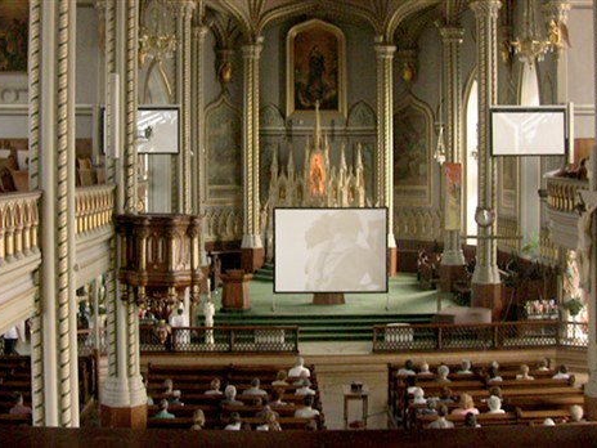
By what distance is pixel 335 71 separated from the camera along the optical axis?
106ft

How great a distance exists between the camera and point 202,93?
28.7 m

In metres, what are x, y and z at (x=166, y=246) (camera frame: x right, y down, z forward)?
(-1.76, 0.30, 12.73)

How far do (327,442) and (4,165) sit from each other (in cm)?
1168

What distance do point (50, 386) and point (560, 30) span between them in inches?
564

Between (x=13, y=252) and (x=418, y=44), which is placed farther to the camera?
(x=418, y=44)

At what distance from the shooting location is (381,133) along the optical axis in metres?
30.4

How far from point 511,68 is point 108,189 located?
48.4 feet

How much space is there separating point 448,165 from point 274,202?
8.48m

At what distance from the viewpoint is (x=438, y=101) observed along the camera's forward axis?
30.9 metres

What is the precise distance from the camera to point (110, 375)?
46.9 ft

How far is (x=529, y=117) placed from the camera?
17.7 metres

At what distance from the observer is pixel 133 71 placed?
47.7ft

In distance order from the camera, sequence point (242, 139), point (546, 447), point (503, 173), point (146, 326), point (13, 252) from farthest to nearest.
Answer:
point (242, 139), point (503, 173), point (146, 326), point (13, 252), point (546, 447)

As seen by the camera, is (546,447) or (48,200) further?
(48,200)

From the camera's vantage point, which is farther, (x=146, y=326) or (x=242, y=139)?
(x=242, y=139)

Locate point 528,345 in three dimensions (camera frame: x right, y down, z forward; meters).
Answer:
(4.86, 2.57, 19.98)

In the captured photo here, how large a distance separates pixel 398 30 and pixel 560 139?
49.2 feet

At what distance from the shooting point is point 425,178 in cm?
3120

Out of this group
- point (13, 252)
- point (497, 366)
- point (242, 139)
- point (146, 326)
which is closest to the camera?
point (13, 252)

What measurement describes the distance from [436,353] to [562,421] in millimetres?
6712

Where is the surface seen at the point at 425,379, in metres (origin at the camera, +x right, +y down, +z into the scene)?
(2.22, 2.72, 16.61)

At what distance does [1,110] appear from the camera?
920 inches
